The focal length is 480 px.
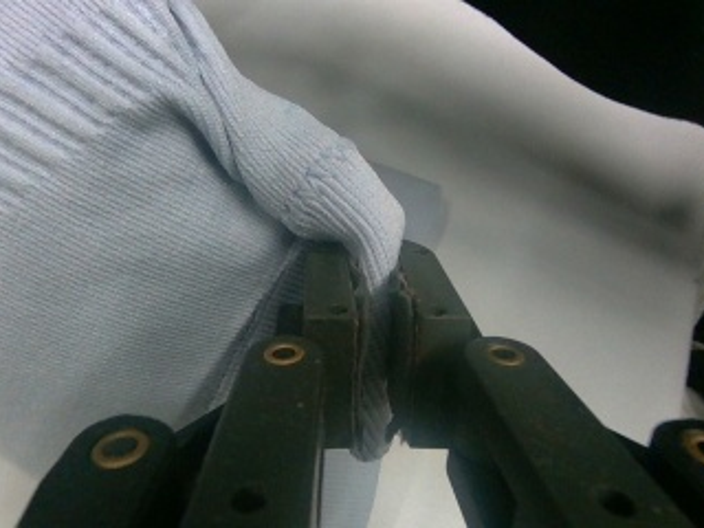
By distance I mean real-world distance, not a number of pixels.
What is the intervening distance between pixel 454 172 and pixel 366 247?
0.476ft

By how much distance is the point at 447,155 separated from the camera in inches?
9.20

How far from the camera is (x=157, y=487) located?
0.052 m

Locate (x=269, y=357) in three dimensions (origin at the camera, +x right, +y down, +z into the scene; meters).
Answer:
(-0.013, 0.014, 0.072)

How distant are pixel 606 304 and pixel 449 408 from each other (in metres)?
0.163

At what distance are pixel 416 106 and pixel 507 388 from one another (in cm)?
20.3

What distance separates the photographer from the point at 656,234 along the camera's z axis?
237 mm

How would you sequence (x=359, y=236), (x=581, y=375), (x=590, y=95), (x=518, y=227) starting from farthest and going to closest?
(x=590, y=95)
(x=518, y=227)
(x=581, y=375)
(x=359, y=236)

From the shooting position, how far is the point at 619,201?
241 mm

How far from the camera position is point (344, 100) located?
0.777ft

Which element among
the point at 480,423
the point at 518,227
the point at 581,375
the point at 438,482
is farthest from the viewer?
the point at 518,227

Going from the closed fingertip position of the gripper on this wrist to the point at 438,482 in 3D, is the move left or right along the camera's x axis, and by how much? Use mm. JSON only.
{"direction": "right", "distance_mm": 29}

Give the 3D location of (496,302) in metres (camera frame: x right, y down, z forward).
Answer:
(0.061, 0.016, 0.206)

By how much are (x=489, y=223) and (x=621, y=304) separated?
2.64 inches

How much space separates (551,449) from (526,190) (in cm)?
19.7

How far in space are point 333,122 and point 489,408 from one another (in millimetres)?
190

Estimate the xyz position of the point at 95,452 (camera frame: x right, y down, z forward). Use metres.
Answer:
(-0.030, 0.022, 0.055)

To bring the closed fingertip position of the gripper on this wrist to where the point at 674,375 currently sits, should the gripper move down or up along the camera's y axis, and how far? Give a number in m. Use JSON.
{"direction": "down", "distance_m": 0.039}

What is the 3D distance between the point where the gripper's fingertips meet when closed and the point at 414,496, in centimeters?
9.4

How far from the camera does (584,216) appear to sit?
0.233m

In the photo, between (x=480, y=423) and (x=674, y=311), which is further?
(x=674, y=311)

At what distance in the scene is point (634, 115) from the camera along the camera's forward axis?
0.878 ft

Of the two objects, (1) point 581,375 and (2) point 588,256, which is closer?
(1) point 581,375

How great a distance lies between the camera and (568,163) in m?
0.245

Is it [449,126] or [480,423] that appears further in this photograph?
[449,126]

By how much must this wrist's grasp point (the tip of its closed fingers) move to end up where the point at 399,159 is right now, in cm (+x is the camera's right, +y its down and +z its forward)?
(2.0, -5.7, 11.4)

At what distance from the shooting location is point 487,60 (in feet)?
0.869
